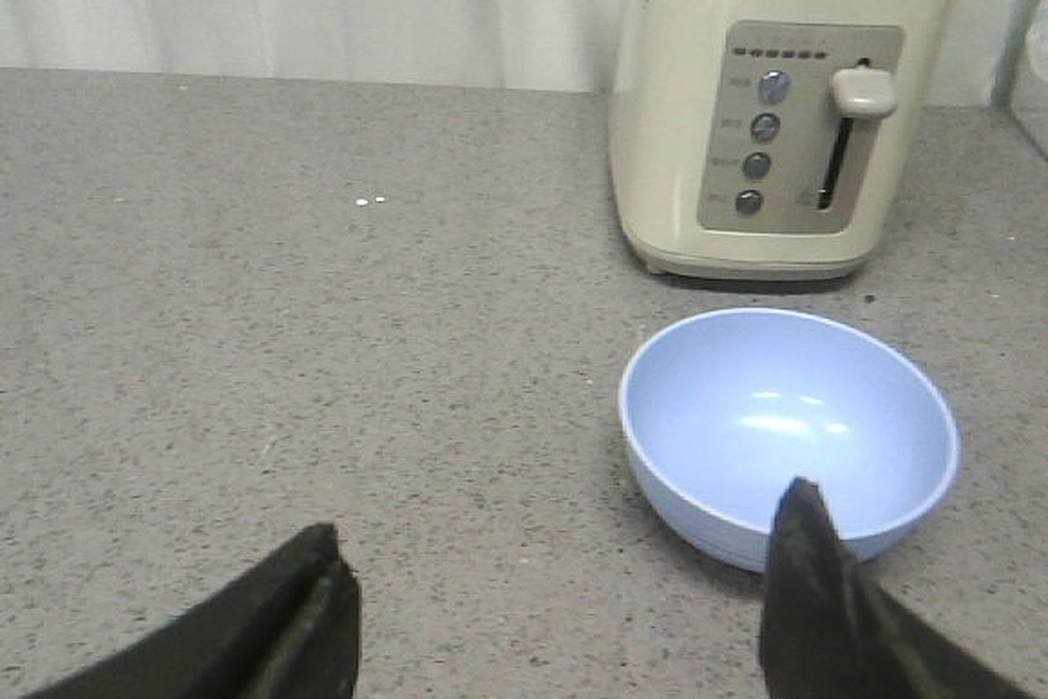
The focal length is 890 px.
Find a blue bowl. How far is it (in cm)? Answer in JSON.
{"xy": [743, 399], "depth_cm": 41.1}
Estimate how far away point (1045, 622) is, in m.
0.35
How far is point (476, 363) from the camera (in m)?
0.45
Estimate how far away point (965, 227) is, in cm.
57.3
